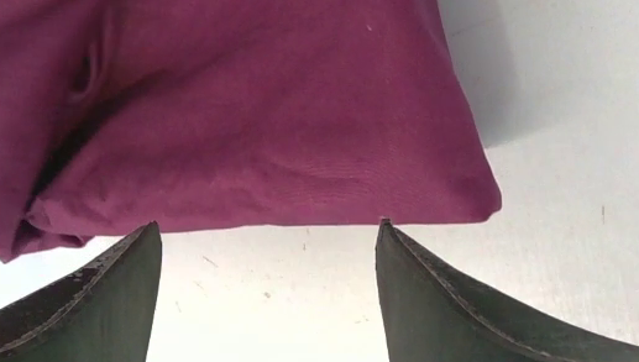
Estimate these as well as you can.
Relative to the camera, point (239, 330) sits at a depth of 42 cm.
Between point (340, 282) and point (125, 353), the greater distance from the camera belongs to point (340, 282).
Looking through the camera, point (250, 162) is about 28 cm away.
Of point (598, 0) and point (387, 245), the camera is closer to point (387, 245).
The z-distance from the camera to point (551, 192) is 28 cm.
